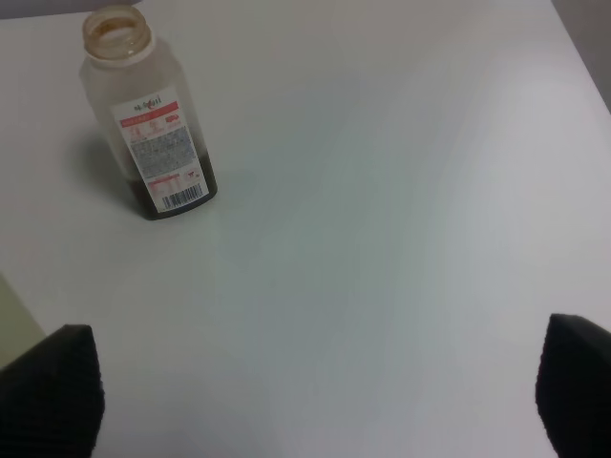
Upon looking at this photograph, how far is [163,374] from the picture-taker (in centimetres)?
36.3

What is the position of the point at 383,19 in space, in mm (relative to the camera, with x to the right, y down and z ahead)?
(80, -212, 578)

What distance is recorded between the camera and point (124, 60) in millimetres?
330

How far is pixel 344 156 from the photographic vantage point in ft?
1.546

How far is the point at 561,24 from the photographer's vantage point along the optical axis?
564 millimetres

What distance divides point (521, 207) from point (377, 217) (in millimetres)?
107

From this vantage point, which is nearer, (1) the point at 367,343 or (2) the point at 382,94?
(1) the point at 367,343

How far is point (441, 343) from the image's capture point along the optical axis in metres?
0.367

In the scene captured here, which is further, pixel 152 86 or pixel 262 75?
pixel 262 75

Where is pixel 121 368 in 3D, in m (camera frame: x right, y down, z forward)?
(-0.115, 0.086, 0.367)

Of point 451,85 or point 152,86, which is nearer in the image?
point 152,86

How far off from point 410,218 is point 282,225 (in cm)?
9.6

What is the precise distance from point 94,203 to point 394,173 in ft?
0.776

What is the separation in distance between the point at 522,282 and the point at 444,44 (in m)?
0.267

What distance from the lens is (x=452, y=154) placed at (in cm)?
46.8

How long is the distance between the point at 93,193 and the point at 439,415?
1.005 feet

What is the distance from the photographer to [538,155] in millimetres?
462

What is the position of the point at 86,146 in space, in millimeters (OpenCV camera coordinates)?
(-183, -73, 488)

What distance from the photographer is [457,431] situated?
1.096 feet

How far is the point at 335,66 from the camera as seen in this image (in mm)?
538

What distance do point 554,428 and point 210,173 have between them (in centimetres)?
35.6
